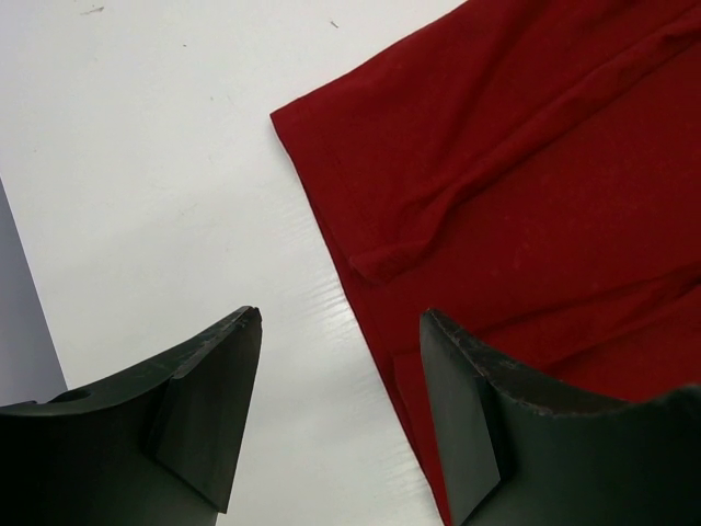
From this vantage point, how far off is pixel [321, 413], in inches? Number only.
9.9
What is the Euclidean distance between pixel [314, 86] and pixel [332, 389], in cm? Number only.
18.5
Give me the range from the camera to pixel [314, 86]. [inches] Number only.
10.4
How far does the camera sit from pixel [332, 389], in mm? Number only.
251
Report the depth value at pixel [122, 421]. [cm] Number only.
6.7
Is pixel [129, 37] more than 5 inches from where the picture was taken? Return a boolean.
True
